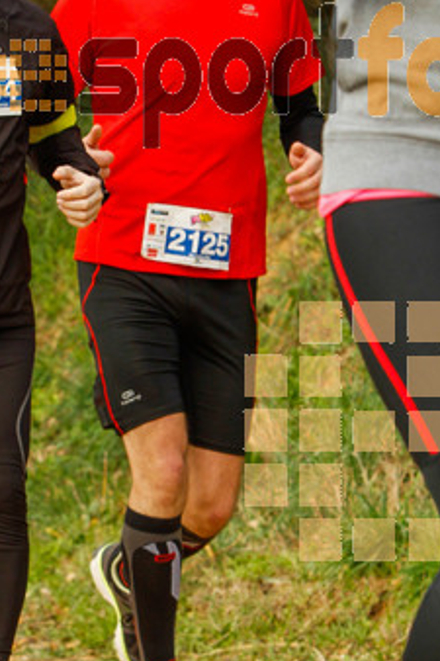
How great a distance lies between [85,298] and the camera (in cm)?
1225

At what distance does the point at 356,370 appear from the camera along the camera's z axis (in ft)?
60.4

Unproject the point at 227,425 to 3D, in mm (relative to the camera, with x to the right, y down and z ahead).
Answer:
(25, 299, 12328)

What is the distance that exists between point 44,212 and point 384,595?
35.2 ft

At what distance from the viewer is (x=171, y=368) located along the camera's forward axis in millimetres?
11975

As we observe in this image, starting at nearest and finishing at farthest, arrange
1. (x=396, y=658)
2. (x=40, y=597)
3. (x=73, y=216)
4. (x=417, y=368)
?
(x=417, y=368)
(x=73, y=216)
(x=396, y=658)
(x=40, y=597)

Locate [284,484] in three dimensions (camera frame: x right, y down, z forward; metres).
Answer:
(0.29, 0.69, 17.63)

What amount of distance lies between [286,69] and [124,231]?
2.99ft

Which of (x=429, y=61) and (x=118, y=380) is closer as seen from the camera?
(x=429, y=61)

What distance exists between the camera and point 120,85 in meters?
12.3

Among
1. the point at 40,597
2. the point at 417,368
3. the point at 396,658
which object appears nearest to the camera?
the point at 417,368

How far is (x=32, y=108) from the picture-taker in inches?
455

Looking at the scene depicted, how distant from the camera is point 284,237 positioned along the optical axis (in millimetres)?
21763

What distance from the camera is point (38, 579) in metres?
18.4

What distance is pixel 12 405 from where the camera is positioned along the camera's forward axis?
1124 cm

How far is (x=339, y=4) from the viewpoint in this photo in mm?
5980

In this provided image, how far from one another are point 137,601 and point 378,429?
4.71 metres

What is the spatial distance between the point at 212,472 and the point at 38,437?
9319mm

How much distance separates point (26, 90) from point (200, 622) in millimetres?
5016

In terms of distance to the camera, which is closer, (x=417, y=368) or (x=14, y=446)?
(x=417, y=368)

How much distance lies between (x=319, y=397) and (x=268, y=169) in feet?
15.1

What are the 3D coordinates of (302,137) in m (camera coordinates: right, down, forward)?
(0.26, -0.61, 12.46)

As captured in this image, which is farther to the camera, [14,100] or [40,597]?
[40,597]
